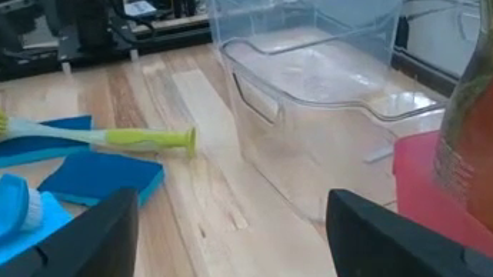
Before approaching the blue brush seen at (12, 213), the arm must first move 15cm left and 13cm down.
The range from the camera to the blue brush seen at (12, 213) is 36cm.
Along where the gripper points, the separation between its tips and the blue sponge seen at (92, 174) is 29cm.
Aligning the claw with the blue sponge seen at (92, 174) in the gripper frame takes 10cm left and 14cm down.
